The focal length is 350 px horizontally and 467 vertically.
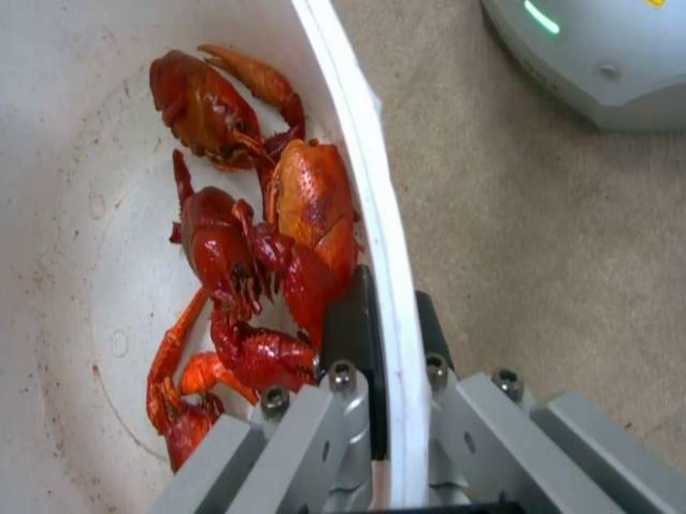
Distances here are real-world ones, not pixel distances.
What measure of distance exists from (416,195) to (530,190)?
0.21m

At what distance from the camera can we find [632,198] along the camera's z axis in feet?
1.90

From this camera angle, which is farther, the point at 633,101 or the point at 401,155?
the point at 401,155

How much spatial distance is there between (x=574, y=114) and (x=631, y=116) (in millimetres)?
106

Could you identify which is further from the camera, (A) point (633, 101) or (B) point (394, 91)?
(B) point (394, 91)

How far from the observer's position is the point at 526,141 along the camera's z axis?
0.64 m

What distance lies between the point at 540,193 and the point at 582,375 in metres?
0.25

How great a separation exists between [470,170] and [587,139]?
19.4cm

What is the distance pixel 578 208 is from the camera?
607 mm

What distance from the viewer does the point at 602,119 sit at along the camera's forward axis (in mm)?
548

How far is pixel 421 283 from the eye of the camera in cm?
70.2

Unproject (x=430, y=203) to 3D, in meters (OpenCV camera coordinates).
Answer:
(0.175, -0.078, 0.695)

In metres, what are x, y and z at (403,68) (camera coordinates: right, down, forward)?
(0.126, -0.289, 0.717)

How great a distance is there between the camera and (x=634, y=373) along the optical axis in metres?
0.57

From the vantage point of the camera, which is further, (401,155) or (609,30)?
(401,155)

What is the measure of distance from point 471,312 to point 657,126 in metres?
0.36

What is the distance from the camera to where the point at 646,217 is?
57.2 cm

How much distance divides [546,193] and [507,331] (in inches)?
7.85

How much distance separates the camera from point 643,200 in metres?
0.57

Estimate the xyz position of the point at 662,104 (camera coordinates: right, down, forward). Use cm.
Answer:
(43.7, -15.5, 47.4)

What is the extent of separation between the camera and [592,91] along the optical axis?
0.50 metres
